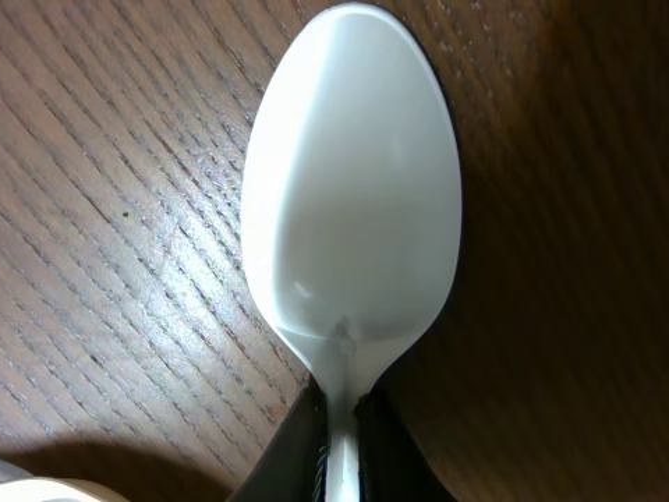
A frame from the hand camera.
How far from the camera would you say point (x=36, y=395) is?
Around 4.1 in.
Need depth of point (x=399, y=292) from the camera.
Around 3.3 in.
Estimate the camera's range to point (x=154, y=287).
Around 3.5 in.
